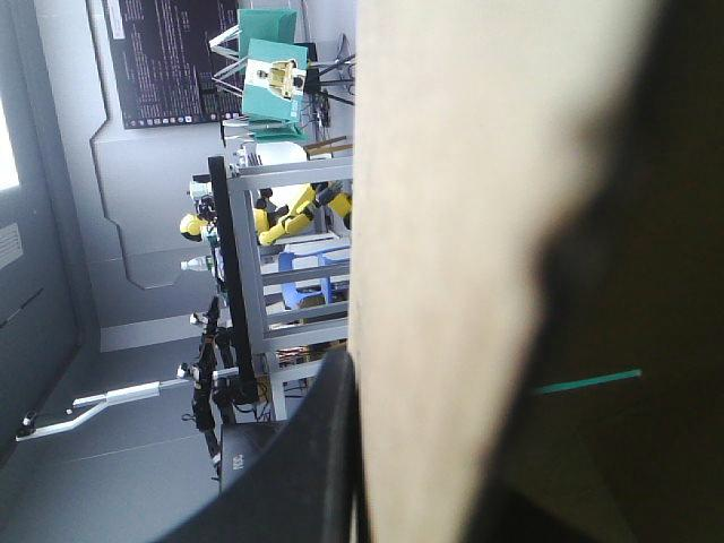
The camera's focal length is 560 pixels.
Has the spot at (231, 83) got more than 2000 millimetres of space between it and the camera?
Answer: yes
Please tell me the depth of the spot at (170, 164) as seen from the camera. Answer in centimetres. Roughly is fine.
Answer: about 469 centimetres
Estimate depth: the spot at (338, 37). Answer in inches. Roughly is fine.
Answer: about 159 inches
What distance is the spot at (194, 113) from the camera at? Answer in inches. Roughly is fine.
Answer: about 182 inches
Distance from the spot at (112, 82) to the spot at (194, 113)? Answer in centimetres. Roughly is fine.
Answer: about 65 centimetres
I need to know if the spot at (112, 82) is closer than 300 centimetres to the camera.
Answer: no
